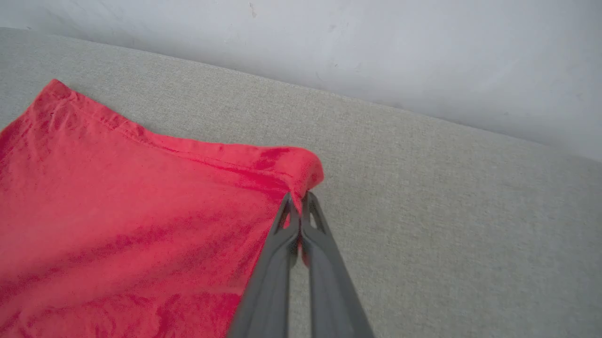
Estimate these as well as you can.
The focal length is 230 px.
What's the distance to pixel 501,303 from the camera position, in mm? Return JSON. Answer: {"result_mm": 194}
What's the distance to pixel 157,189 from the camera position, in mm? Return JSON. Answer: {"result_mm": 214}
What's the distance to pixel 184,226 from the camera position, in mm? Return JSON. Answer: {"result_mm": 198}
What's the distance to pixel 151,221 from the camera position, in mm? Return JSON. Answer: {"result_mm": 197}
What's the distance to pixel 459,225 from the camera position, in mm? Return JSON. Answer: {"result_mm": 217}
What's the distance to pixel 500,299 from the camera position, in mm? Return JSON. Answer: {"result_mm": 195}
